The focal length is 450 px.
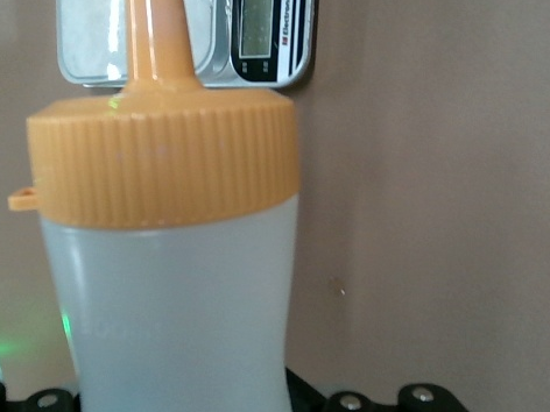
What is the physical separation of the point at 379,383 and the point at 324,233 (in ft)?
0.321

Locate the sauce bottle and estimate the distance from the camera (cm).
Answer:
(175,343), 7.8 cm

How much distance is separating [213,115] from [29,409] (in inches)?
3.40

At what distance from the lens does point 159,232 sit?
0.234ft

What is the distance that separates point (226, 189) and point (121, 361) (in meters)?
0.037

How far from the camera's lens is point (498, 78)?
0.751ft

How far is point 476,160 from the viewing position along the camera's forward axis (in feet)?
0.785

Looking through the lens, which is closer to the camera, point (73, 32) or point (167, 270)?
point (167, 270)

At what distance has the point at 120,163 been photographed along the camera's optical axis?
6.8cm

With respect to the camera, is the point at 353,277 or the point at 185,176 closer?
the point at 185,176

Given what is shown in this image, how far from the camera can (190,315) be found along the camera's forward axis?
0.078 m

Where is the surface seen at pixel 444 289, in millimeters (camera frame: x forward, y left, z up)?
(257, -93, -46)

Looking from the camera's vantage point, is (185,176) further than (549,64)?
No

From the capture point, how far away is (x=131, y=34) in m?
0.083

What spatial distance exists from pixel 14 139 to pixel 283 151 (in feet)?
1.435

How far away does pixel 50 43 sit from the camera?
1.258 feet

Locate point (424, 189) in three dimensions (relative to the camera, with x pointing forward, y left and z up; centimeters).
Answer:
(25.4, -8.2, 0.9)

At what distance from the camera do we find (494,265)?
0.243 meters
